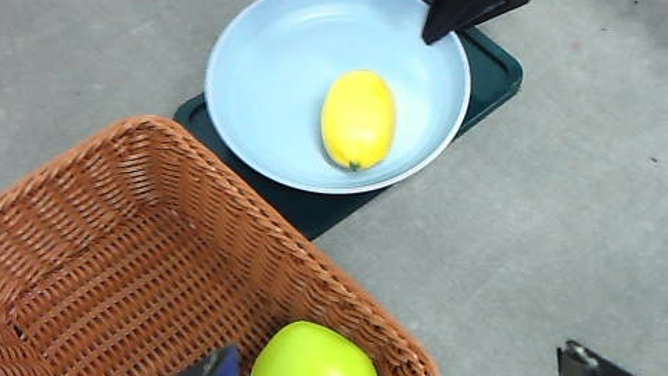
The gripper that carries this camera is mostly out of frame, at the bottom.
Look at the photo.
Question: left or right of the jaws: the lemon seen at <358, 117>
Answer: left

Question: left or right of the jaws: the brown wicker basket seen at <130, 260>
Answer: left

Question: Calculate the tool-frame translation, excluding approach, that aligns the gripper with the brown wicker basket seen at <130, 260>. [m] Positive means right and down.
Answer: -0.19, 0.10

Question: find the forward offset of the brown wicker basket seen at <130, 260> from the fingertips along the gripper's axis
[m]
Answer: 0.30

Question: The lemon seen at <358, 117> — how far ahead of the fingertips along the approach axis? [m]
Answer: 0.36

